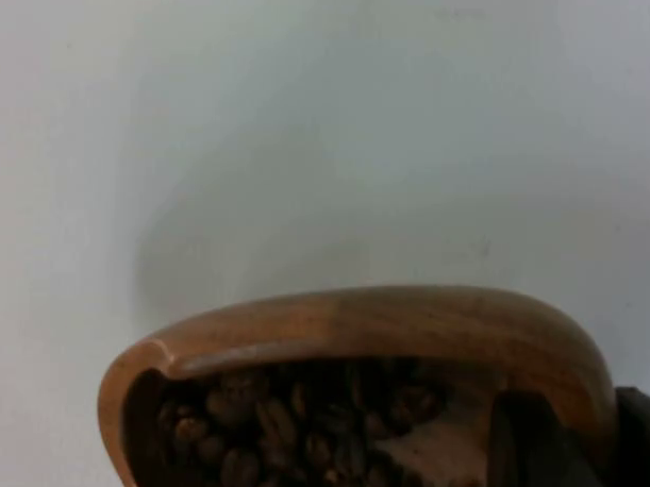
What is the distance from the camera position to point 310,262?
16.2cm

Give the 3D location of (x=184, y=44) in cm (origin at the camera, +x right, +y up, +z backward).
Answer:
(-3.3, 4.7, -15.4)

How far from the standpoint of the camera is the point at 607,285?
16.3 cm

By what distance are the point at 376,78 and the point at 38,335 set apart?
10.5 cm

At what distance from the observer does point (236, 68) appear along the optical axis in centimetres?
15.5

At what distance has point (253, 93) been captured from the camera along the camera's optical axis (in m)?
0.156

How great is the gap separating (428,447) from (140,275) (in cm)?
8.2

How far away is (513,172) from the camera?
159 mm

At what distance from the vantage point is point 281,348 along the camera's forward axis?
0.109 m

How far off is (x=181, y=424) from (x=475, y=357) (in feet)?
0.189

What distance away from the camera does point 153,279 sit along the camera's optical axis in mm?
162

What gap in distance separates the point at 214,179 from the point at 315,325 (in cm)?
6.4

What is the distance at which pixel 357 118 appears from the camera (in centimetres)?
15.7

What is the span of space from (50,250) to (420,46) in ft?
0.336

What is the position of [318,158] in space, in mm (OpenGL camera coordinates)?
(-2, 21, -158)

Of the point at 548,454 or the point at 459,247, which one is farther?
the point at 459,247

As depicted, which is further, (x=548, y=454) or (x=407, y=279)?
(x=407, y=279)

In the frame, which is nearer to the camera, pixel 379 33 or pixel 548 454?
pixel 548 454

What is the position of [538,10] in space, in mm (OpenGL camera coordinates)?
(50, 54, -154)

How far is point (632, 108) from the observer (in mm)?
157

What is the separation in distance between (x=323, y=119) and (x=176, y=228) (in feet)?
0.147
